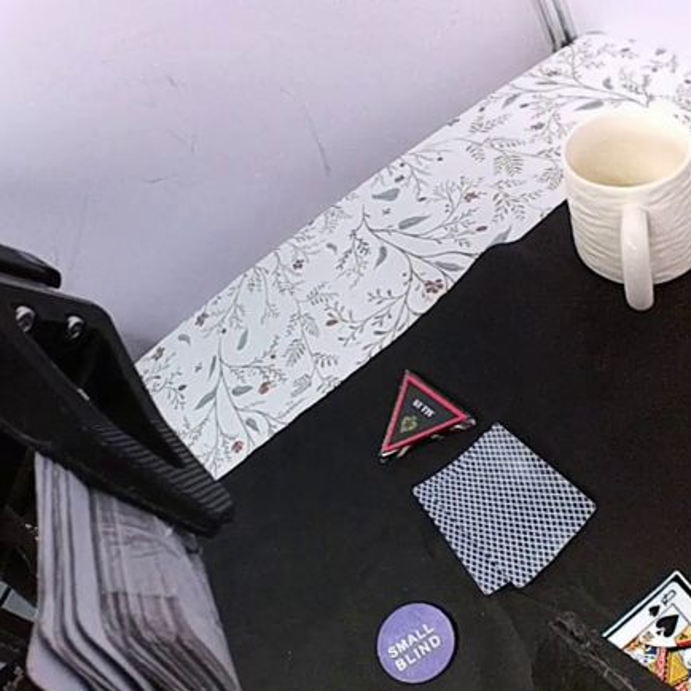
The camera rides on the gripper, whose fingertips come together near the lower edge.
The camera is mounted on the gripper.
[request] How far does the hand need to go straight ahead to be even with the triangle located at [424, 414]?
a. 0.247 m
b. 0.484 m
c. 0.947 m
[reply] a
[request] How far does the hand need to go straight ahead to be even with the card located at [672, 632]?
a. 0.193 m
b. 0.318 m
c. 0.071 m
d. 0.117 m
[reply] c
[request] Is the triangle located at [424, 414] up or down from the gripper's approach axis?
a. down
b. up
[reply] a
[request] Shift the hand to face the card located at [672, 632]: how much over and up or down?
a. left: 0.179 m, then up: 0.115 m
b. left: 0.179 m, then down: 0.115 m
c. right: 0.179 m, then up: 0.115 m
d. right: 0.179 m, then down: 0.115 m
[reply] d
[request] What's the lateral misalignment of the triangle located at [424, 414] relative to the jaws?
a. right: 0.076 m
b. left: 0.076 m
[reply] a
